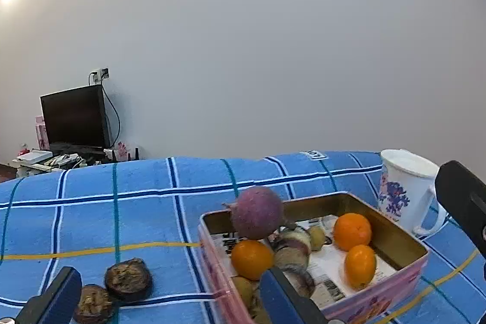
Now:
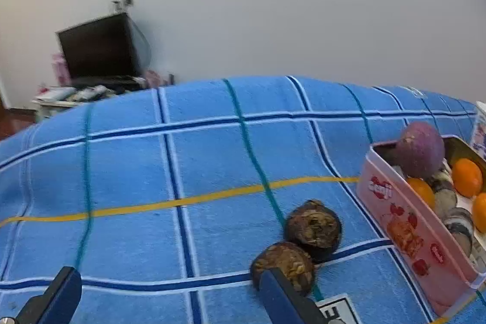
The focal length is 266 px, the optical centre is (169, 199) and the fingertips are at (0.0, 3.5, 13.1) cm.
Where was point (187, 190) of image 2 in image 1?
[61, 247]
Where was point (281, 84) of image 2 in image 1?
[157, 166]
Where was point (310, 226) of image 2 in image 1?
[116, 276]
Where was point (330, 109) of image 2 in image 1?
[199, 185]
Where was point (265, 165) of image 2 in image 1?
[123, 232]
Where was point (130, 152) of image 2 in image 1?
[34, 218]
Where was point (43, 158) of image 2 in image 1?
out of view
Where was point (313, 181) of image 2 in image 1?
[159, 246]
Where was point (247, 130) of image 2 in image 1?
[118, 205]
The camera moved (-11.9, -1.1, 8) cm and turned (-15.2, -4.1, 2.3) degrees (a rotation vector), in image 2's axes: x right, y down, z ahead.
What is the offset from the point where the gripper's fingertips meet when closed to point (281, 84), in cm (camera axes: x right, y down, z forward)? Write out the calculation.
Same point in image 1: (157, 166)
Lens distortion: too large to triangulate
Estimated depth ~ 25.7 cm
Right of the camera ~ 12.5 cm
Down from the camera ~ -12.8 cm
From the fingertips = (right, down, depth) - fingertips = (12.5, -12.8, 25.7) - (0.0, 3.5, 13.1) = (12.5, -16.3, 12.6) cm
Between the fingers? no
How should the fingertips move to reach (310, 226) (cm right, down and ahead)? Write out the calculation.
Same point in image 1: (116, 276)
Lens distortion: too large to triangulate
Estimated depth ~ 15.5 cm
Right of the camera ~ 9.2 cm
Down from the camera ~ 1.8 cm
From the fingertips = (right, down, depth) - fingertips = (9.2, 1.8, 15.5) - (0.0, 3.5, 13.1) = (9.2, -1.7, 2.4) cm
Between the fingers? no
